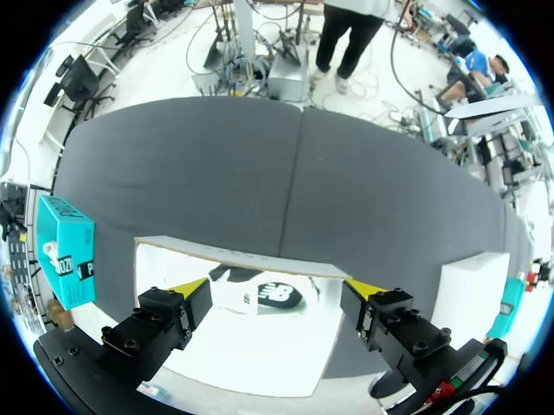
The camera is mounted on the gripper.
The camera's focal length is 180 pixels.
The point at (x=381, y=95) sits one hundred twenty-two centimetres from the camera.
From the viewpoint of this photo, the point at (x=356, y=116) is one hundred twenty centimetres away.
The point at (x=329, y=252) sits thirty-five centimetres from the camera.
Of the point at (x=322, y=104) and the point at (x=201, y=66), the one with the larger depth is the point at (x=322, y=104).
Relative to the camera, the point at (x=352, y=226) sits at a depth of thirty-six centimetres.
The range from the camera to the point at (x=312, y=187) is thirty-seven centimetres.
